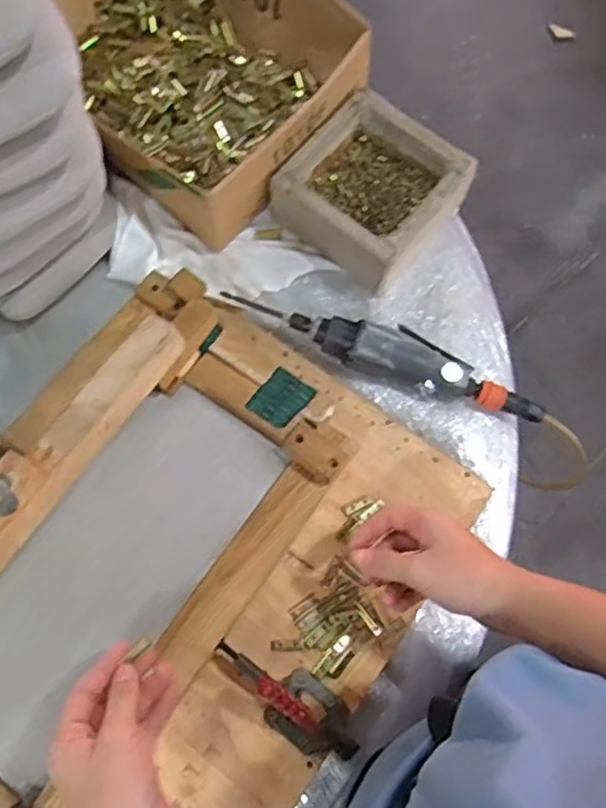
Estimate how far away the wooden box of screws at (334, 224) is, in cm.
74.8
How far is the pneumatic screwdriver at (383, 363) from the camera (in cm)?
71.3
